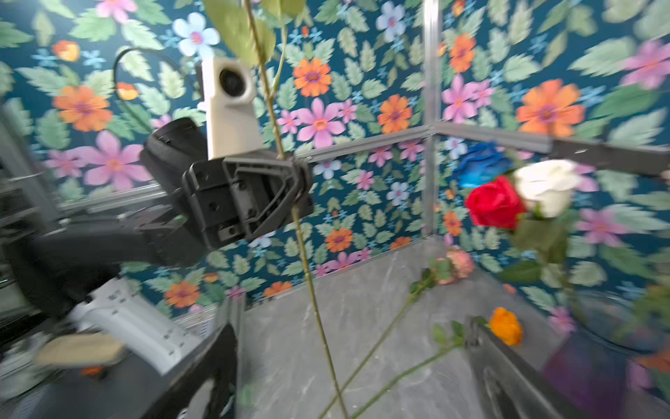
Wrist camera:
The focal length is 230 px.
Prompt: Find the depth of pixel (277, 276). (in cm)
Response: 83.0 centimetres

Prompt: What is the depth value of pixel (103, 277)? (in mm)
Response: 335 millimetres

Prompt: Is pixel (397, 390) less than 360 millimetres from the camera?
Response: no

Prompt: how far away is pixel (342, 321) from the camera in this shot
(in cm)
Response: 65.0 centimetres

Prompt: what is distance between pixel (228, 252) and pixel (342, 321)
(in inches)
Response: 16.1 inches

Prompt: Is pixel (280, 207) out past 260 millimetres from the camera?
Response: no

